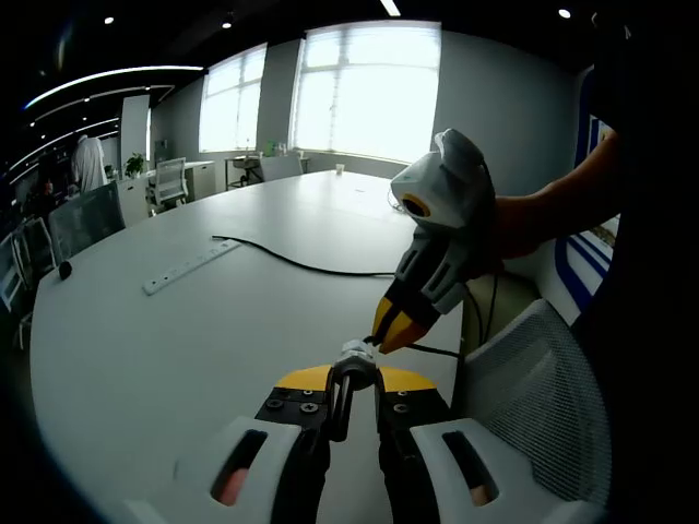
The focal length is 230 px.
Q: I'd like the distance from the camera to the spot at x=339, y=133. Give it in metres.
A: About 2.5 meters
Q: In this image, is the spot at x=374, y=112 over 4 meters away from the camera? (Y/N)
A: N
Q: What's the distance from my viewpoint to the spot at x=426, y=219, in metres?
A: About 0.2 meters
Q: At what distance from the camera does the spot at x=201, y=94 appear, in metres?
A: About 3.0 meters
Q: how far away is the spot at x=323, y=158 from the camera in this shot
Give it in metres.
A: About 2.6 meters
